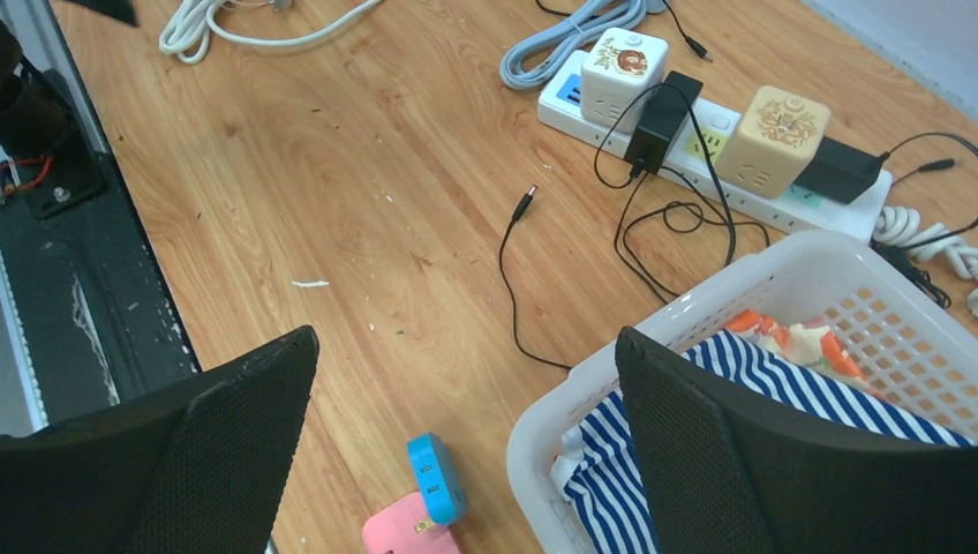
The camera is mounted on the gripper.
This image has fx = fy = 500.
If the white plug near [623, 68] were pushed farther away from the gripper in the camera view, which side of the gripper would it end up on, right or left? -> right
Would rotating the camera to the left push the white basket near [817, 276] further from the centre of view? -> yes
With pixel x growing to the right, is the white plug's x-coordinate larger or smaller than the gripper's in the camera image? -> larger
